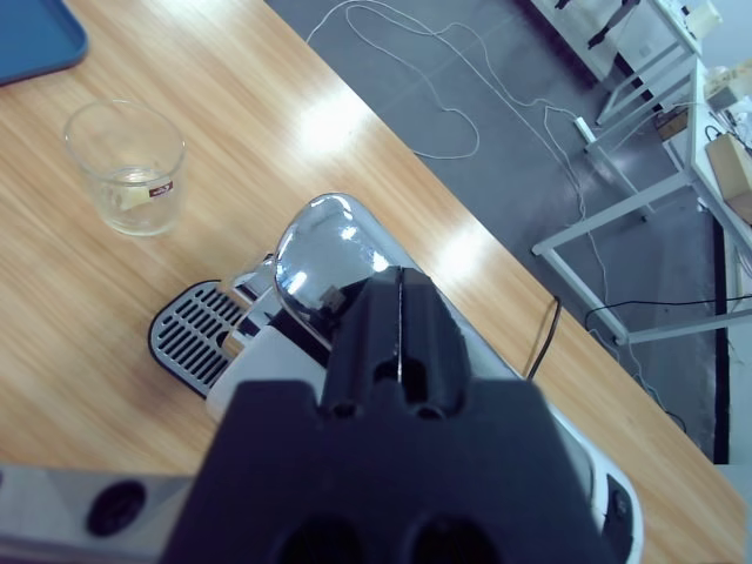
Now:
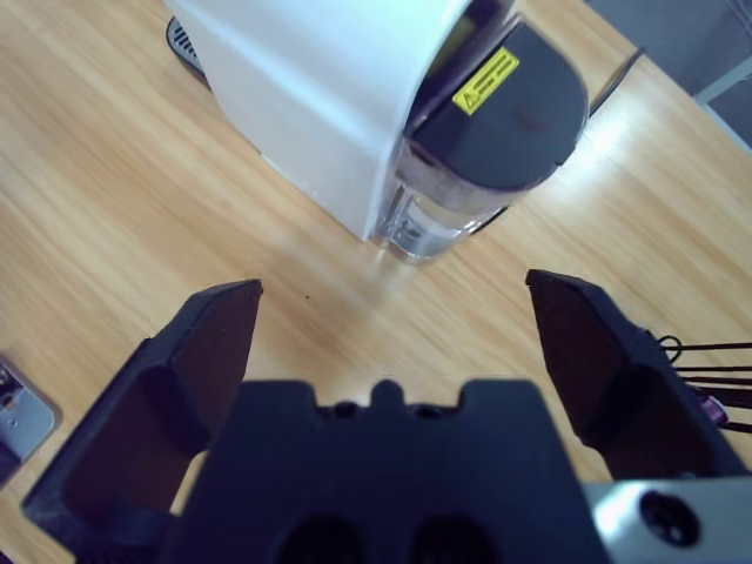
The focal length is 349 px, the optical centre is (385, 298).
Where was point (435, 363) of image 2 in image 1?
out of view
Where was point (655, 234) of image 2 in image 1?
hidden
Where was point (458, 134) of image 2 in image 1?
out of view
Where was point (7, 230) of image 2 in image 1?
out of view
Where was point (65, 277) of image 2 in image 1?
out of view
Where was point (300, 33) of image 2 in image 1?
out of view
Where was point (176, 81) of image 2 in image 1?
[149, 381]
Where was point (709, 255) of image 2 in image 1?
hidden
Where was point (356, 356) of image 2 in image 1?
out of view
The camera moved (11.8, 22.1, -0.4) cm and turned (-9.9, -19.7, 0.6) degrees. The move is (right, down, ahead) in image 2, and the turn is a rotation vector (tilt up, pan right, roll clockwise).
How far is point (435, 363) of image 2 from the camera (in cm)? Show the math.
Same point in image 1: out of view, so can't triangulate
Depth by eye ≈ 32.3 cm
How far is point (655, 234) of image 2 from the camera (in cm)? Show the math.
Same point in image 1: hidden, so can't triangulate
Depth by eye ≈ 38.0 cm
